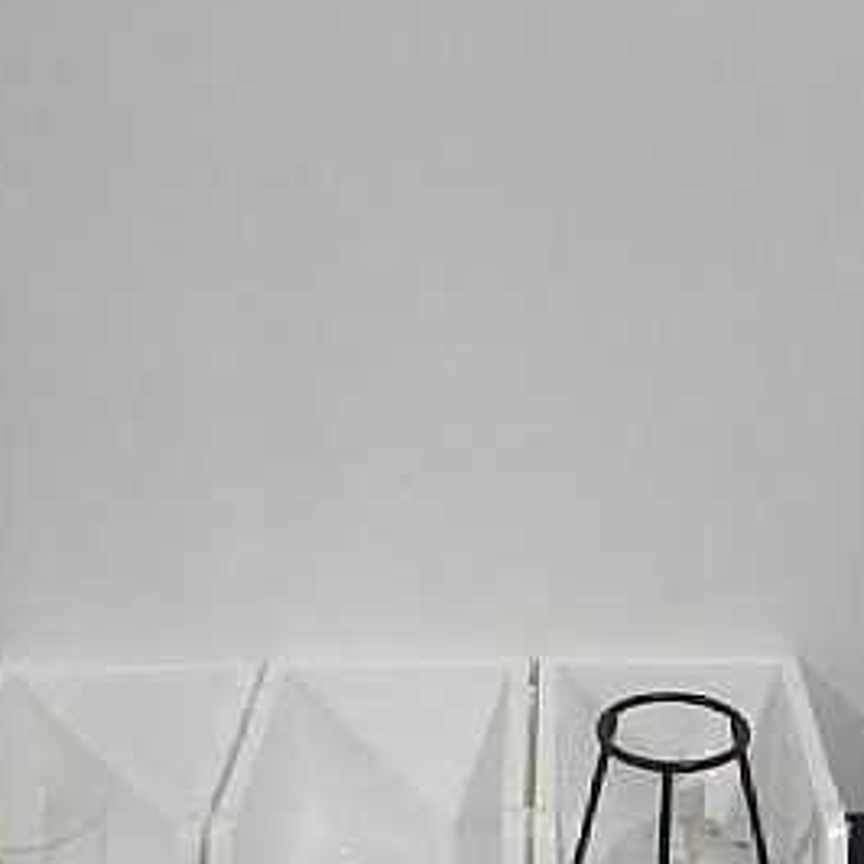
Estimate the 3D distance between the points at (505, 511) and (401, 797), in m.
0.189
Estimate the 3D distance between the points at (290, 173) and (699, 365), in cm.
23.9
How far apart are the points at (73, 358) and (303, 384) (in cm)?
12.5
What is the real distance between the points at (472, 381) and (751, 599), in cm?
20.7
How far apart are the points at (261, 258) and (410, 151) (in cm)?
9.8
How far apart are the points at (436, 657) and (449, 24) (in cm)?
34.9
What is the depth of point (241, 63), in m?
0.813
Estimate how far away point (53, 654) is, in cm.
93.9
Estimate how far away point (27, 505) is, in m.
0.902
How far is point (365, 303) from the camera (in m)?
0.860
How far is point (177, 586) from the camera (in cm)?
92.0
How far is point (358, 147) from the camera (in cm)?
82.8
